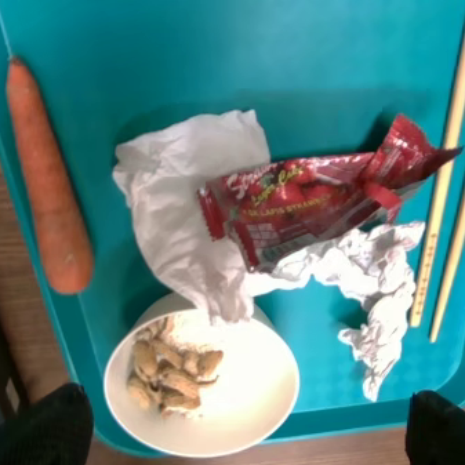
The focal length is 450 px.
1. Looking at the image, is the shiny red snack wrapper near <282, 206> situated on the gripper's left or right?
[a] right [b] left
[a]
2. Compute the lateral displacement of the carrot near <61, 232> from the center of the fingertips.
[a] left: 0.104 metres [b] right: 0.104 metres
[a]
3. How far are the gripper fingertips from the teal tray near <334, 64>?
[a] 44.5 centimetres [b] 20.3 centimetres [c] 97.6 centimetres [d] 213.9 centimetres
[b]
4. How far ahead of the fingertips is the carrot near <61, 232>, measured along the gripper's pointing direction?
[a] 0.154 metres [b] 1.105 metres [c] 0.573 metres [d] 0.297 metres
[a]
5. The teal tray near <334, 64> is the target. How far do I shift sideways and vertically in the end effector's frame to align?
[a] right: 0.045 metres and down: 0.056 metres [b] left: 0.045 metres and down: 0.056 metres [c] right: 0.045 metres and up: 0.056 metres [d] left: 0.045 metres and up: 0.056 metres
[c]
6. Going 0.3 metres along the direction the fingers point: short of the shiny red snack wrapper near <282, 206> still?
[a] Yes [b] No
[b]
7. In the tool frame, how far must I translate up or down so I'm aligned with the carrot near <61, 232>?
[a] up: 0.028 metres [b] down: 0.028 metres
[b]
